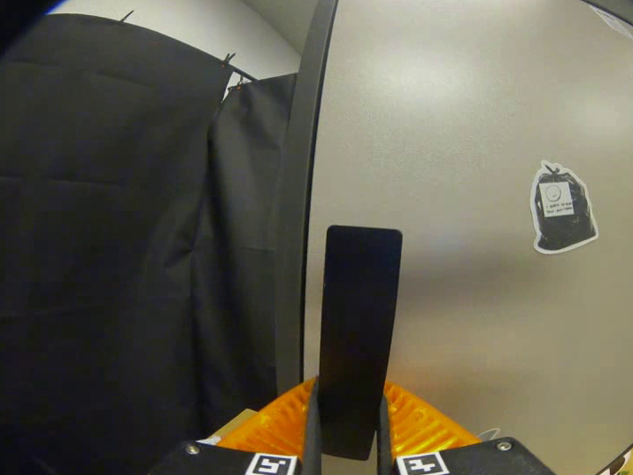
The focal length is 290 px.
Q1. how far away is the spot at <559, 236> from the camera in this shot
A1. 10.7cm

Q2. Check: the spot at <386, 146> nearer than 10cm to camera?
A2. No

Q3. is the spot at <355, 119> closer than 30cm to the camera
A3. Yes

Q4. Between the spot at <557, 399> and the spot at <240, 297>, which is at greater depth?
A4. The spot at <240, 297>

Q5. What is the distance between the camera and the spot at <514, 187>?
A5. 11.6cm

